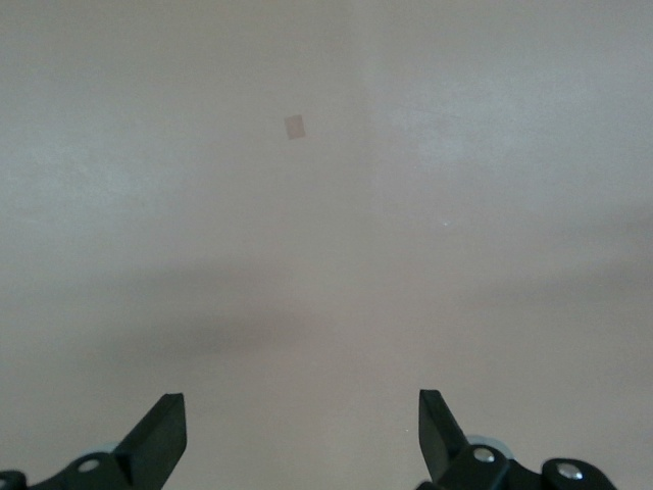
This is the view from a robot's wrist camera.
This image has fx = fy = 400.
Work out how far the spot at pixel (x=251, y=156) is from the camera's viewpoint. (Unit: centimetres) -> 53.6
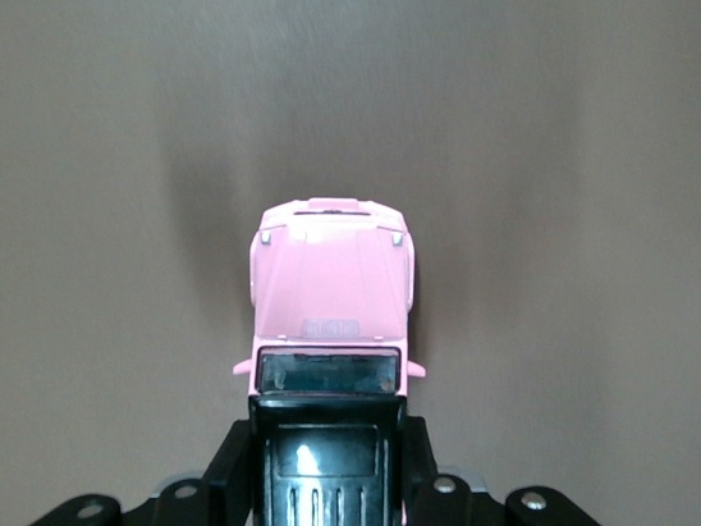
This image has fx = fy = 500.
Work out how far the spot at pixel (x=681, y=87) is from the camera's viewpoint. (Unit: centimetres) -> 16.3
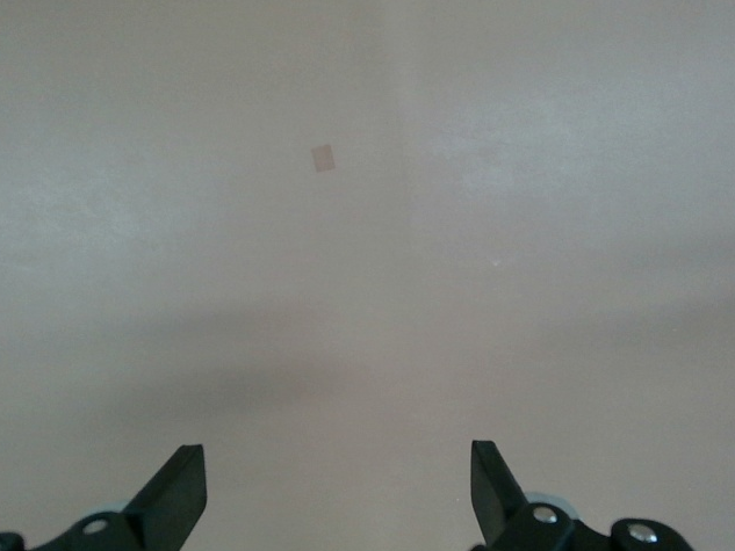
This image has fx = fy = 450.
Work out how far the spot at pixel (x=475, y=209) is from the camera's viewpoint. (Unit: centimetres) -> 54.6
